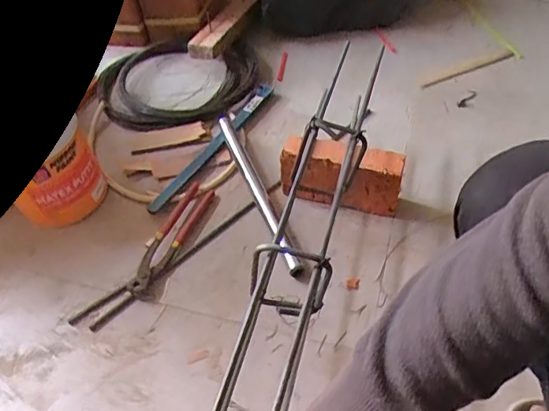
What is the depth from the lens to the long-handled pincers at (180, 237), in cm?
78.4
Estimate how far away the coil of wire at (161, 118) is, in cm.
105.5
